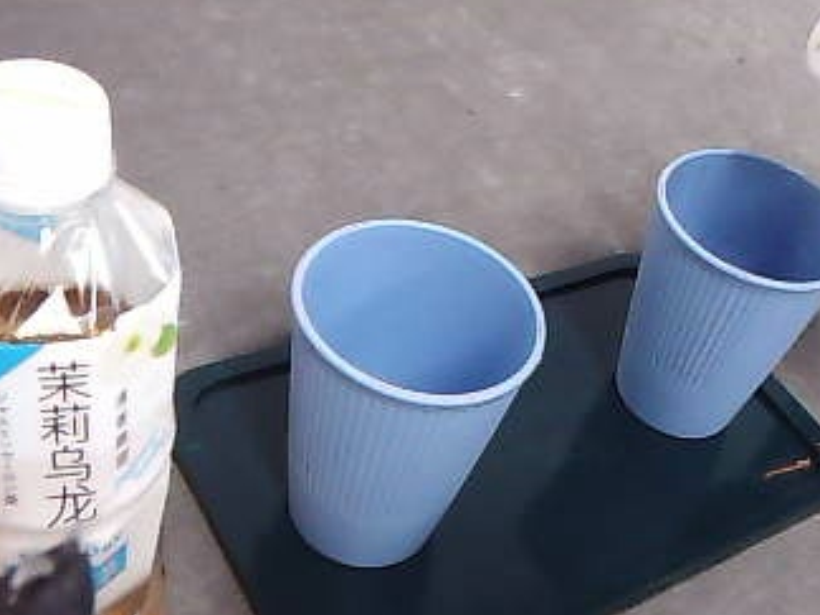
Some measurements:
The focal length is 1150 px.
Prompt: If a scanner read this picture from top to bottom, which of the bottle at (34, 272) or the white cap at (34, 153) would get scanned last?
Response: the bottle

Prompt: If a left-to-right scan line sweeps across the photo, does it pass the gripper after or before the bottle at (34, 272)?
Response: after

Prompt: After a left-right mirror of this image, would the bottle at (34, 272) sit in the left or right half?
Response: right

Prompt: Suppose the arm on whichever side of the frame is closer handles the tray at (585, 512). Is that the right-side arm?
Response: yes

